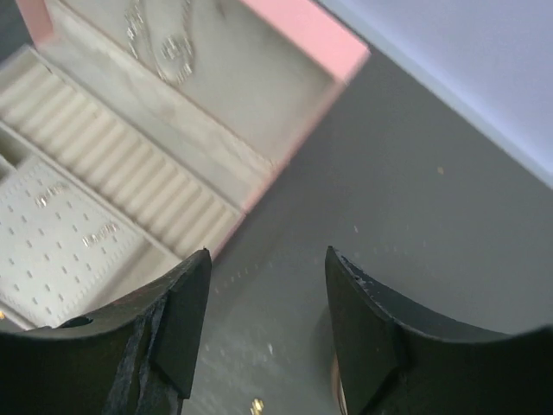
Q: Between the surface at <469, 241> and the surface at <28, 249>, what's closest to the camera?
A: surface at <28, 249>
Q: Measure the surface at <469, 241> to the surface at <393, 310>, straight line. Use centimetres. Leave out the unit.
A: 40.8
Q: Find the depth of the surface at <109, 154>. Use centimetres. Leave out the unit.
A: 29.0
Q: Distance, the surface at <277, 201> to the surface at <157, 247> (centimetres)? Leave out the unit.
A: 15.0
